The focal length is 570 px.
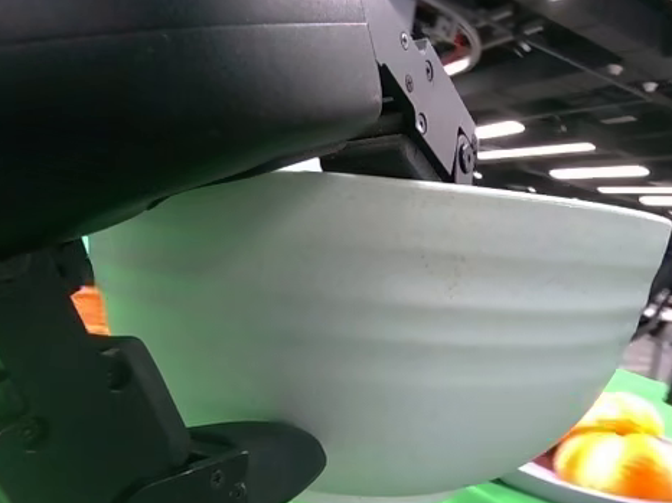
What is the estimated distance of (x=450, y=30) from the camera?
5076 millimetres

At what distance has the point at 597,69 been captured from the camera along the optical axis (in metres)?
4.84

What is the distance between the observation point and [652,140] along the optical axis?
5589 millimetres

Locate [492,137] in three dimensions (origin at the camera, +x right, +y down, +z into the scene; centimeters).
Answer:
(164.4, -119.5, 587.6)

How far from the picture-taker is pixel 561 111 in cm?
564.2

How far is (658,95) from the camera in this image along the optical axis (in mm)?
4997

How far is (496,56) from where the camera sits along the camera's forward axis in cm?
541.3

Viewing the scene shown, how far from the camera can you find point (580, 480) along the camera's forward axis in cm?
35.9

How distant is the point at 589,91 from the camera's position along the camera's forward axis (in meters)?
5.25

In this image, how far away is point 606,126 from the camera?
564.8cm

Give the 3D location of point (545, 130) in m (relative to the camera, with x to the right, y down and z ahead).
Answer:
(2.188, -1.266, 5.777)
